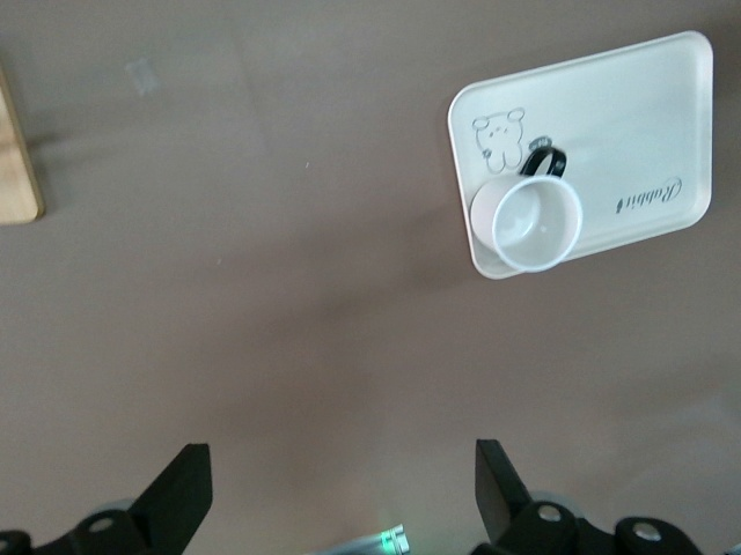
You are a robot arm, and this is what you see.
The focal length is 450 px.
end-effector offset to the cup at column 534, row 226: 199 mm right, then 97 mm up, then 377 mm forward
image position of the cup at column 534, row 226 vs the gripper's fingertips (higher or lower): higher
